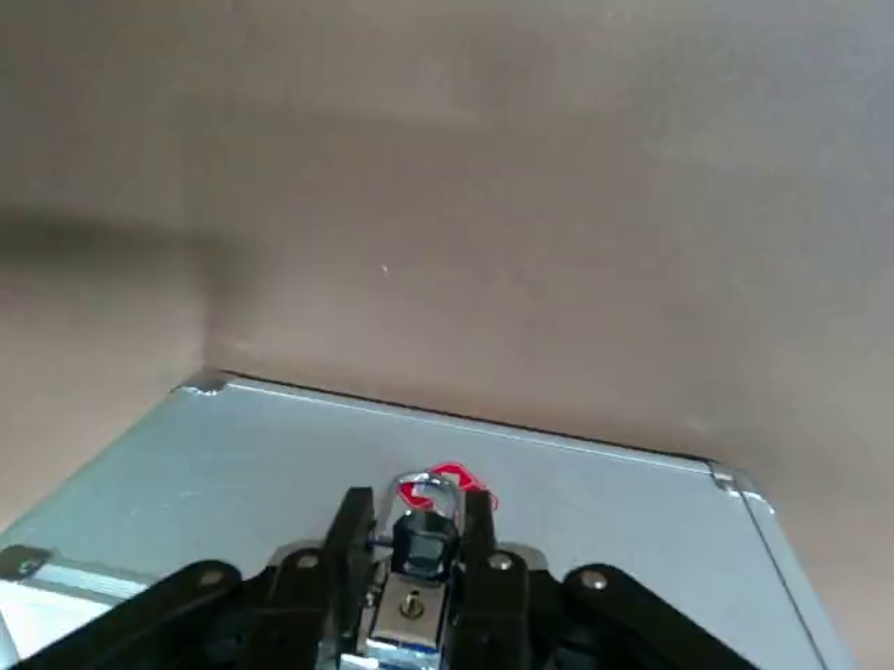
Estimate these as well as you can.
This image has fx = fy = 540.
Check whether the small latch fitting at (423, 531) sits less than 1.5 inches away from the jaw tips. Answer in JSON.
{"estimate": true}
